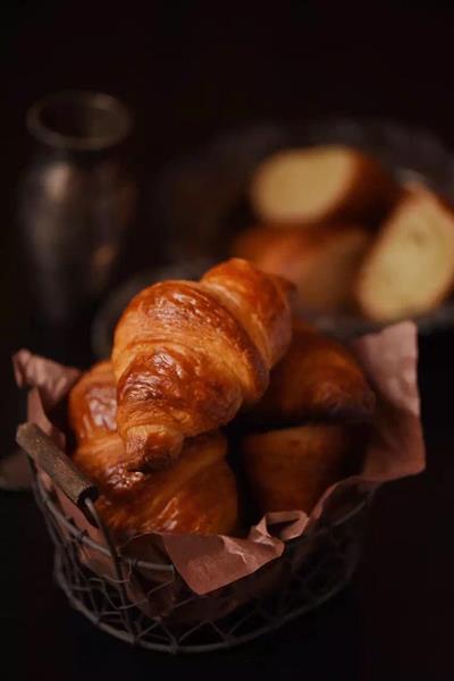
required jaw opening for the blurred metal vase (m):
0.088
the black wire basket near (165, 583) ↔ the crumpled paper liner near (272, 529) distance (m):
0.075
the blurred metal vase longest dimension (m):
0.178
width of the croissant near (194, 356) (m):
0.092
